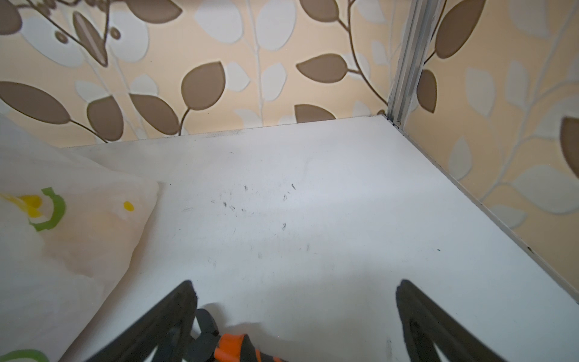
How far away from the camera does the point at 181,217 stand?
26.5 centimetres

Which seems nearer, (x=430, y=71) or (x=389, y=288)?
(x=389, y=288)

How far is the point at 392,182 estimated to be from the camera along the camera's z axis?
294mm

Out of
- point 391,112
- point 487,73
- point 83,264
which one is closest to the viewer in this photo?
point 83,264

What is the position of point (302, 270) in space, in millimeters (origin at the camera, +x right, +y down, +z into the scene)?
(7, 89, 204)

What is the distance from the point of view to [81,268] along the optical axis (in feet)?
0.519

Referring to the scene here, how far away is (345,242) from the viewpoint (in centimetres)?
22.5

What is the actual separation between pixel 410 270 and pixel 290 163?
0.216 metres

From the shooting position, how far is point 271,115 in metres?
0.471

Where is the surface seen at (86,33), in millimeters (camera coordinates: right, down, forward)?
(-364, -230, 352)

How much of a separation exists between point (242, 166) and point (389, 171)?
0.772 feet

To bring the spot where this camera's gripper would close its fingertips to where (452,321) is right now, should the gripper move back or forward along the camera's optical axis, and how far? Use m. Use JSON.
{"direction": "back", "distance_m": 0.025}

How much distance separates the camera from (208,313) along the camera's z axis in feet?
0.561

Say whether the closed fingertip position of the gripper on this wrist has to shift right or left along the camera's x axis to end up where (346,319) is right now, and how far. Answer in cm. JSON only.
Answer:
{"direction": "right", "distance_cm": 4.3}

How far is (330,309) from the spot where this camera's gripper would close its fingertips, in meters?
0.106

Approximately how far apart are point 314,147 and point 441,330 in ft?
1.063

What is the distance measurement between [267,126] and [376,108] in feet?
0.867

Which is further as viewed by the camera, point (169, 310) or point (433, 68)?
point (433, 68)

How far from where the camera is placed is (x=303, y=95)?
454 mm

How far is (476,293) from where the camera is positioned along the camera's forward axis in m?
0.180

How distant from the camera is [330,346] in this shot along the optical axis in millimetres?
157

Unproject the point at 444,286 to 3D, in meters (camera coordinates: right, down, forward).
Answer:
(0.136, 0.095, 0.186)

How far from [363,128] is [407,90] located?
0.138m

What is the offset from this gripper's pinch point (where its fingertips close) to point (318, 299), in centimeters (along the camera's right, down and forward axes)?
(2.2, 5.4, 8.9)

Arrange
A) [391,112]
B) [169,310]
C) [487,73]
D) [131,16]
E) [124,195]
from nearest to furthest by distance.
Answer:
[169,310] → [124,195] → [487,73] → [131,16] → [391,112]

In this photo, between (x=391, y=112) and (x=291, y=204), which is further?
(x=391, y=112)

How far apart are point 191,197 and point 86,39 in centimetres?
34.0
